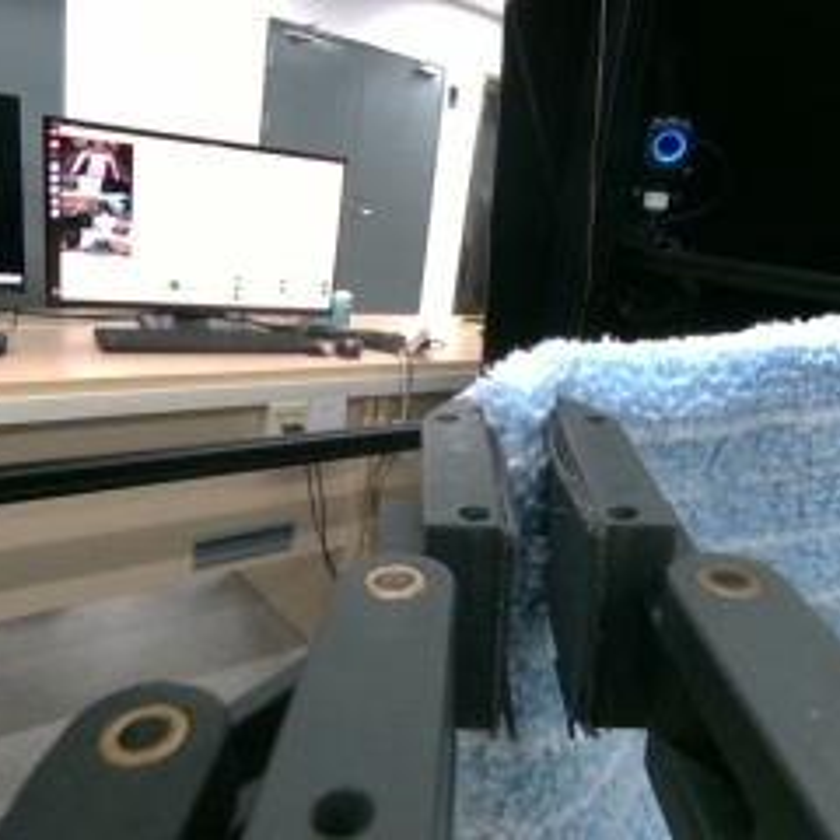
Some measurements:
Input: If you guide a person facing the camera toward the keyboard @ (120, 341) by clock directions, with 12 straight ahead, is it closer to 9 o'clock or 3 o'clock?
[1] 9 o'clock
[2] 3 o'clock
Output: 2
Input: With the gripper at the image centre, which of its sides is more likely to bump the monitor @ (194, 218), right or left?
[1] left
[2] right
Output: 1
